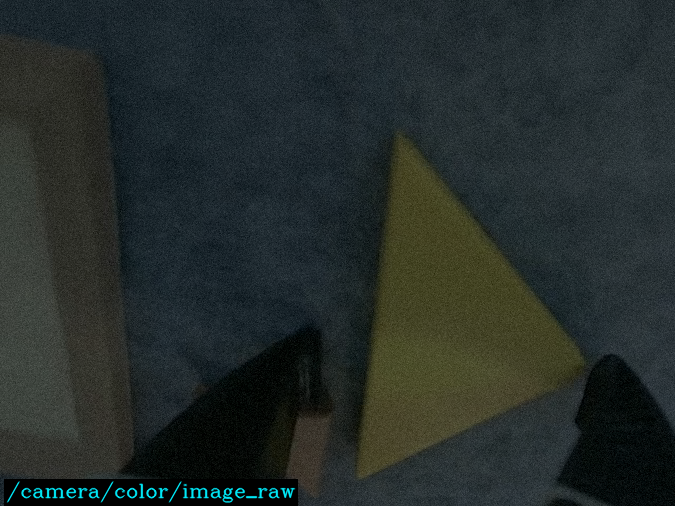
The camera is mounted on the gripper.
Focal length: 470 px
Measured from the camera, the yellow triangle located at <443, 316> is 100 mm away.
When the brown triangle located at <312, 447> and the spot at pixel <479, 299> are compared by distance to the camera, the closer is the spot at pixel <479, 299>.
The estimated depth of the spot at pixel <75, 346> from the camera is 106 mm.
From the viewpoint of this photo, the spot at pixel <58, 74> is 75 mm away.
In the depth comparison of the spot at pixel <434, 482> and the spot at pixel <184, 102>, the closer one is the spot at pixel <184, 102>.
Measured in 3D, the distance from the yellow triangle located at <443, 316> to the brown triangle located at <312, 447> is 53 mm.
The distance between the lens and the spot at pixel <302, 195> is 94 mm.
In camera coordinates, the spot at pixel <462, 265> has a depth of 94 mm.
